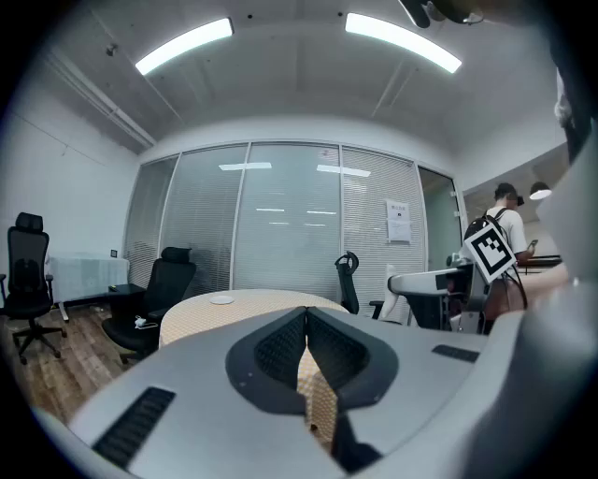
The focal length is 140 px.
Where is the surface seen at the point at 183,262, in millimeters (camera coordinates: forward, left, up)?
(1092, 1104, -220)

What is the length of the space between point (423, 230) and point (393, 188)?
63.0cm

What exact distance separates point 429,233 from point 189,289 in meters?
2.943

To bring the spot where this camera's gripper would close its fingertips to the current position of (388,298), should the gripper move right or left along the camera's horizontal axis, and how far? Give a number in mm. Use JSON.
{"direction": "right", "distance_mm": 126}

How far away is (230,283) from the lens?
1.277 metres

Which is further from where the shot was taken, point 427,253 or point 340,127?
point 340,127

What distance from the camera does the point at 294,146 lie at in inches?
57.94

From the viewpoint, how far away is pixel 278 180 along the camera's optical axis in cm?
141.8

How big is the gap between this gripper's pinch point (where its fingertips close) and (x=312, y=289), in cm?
128.1

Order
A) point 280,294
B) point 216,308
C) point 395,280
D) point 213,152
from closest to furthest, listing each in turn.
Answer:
point 395,280 < point 216,308 < point 280,294 < point 213,152

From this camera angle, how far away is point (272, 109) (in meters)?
1.517

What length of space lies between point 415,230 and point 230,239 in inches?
81.36

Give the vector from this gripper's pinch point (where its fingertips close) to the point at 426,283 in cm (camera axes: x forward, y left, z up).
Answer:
(3.1, -15.2, -0.3)

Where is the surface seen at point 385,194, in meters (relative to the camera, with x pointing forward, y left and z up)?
(1.432, -0.959, 0.513)

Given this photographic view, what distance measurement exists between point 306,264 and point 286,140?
1.409 metres

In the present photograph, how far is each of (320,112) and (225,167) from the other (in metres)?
1.447

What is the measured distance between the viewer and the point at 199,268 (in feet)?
4.281

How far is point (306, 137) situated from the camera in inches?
58.18

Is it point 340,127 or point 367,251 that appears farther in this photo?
point 340,127

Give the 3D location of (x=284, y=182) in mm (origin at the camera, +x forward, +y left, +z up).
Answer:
(1416, 176, 590)

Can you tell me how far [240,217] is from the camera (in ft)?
4.485

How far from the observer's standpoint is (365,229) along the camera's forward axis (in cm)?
138.1

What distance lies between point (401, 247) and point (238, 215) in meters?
1.779

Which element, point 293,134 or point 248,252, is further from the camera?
point 293,134

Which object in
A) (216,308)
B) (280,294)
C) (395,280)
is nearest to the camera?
(395,280)

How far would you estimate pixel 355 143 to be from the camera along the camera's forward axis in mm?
1494

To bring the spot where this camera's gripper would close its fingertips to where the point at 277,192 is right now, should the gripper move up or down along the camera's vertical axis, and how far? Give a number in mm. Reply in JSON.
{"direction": "up", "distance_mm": 537}
